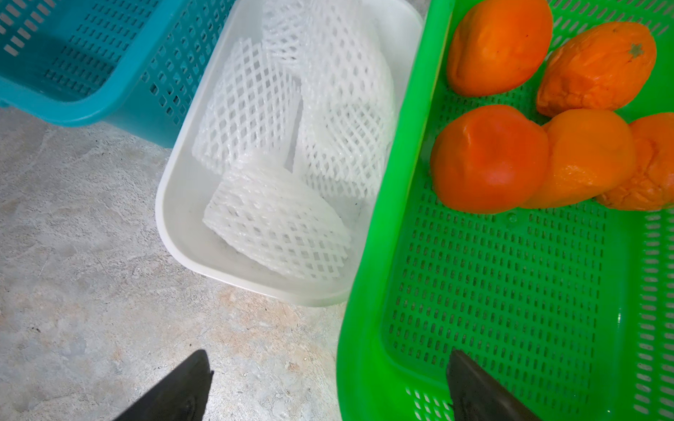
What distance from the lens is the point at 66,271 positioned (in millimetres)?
211

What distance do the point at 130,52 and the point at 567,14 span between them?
351 millimetres

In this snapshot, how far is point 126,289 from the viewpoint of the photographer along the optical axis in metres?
0.21

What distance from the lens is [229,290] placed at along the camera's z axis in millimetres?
214

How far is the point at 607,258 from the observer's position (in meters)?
0.23

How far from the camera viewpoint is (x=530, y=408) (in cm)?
19.9

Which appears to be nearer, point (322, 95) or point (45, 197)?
point (322, 95)

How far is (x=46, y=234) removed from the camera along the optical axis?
8.58 inches

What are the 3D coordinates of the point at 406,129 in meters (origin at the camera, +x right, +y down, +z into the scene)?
(0.041, -0.044, 0.149)

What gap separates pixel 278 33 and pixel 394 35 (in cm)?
10.3

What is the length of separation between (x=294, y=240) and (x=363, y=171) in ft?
0.26

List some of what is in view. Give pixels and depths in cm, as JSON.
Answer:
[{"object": "white tub", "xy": [169, 203], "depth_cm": 16.6}, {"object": "green basket", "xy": [494, 293], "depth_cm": 21.9}]

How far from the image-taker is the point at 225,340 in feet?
0.67

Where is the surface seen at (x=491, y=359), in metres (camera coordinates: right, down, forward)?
(0.131, 0.118, 0.206)

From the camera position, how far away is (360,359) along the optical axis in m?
0.12

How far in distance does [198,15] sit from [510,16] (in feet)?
0.79

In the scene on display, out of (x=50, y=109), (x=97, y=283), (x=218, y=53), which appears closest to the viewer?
(x=50, y=109)

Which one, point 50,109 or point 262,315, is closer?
point 50,109
